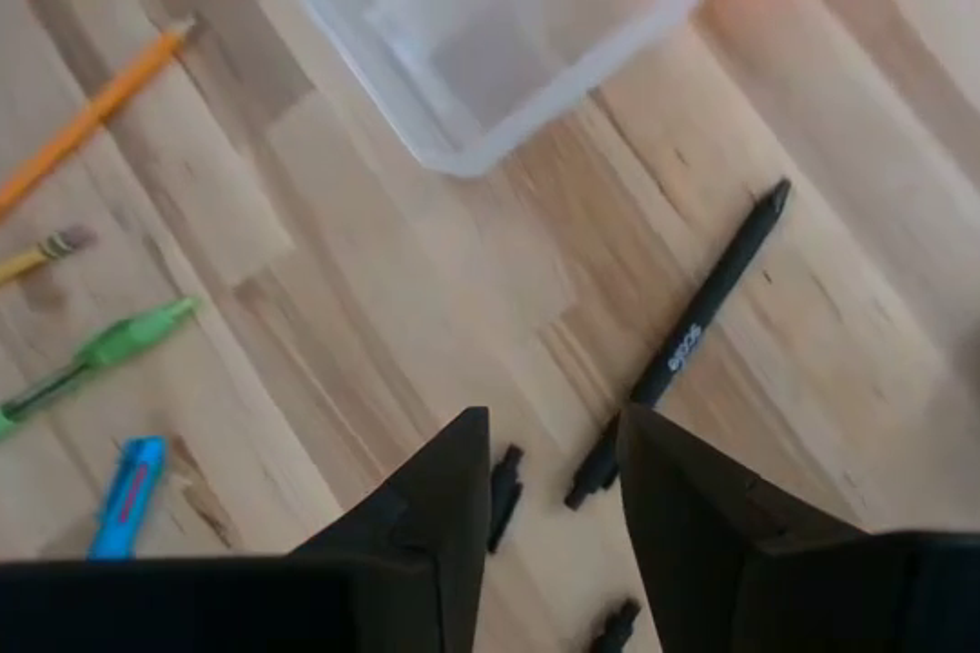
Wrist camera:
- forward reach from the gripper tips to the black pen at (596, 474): 91 millimetres
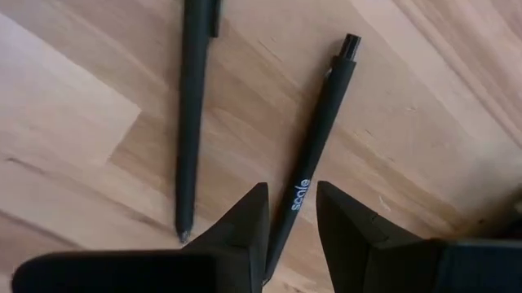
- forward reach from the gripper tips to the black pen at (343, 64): 17 millimetres
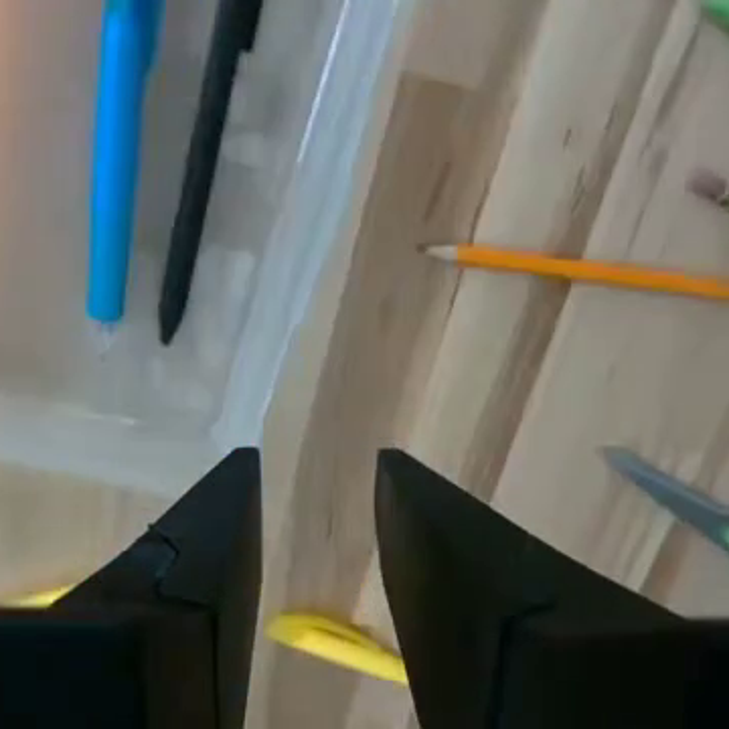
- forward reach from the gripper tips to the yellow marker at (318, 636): 136 millimetres
